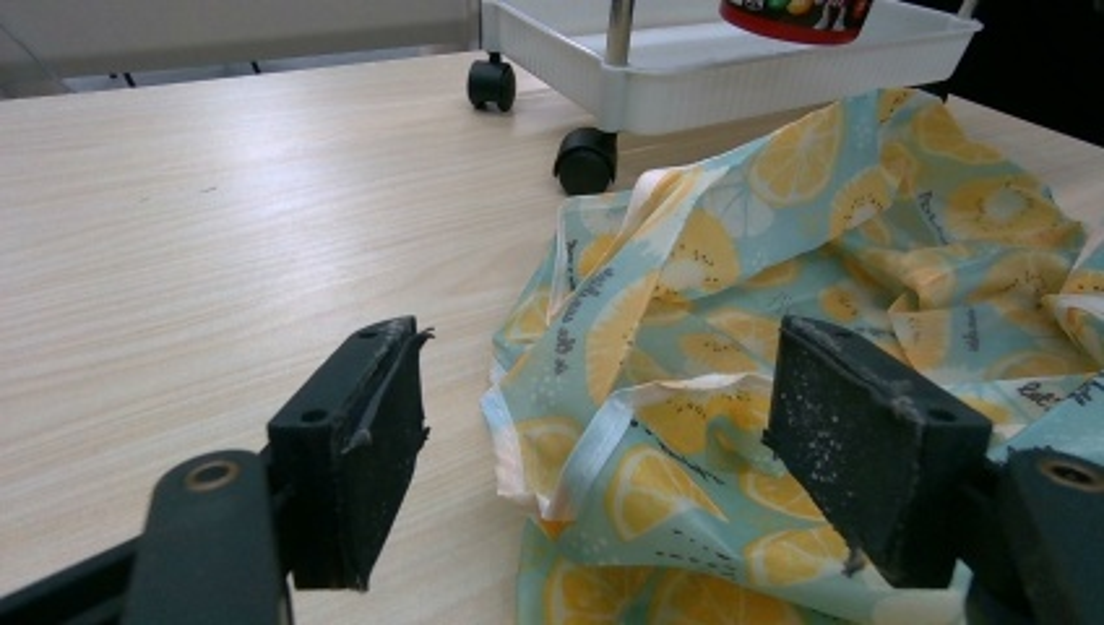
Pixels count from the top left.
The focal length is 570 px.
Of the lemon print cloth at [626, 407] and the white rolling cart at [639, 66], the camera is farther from the white rolling cart.
